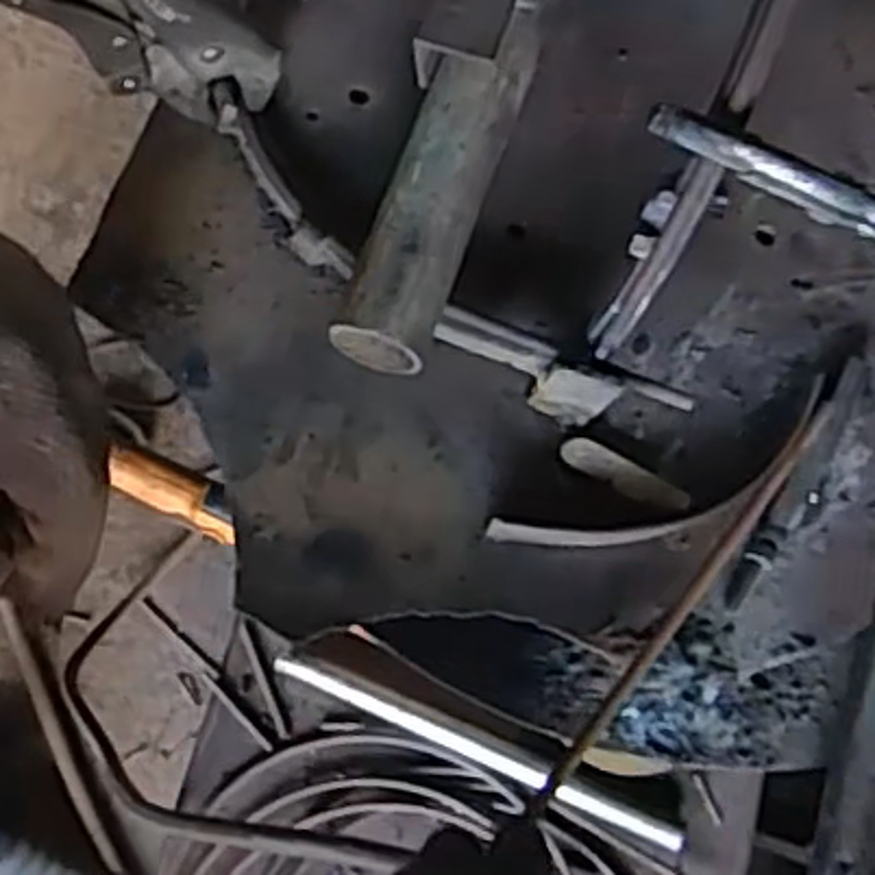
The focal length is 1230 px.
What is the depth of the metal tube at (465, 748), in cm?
71.2
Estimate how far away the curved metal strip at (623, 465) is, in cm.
42.7
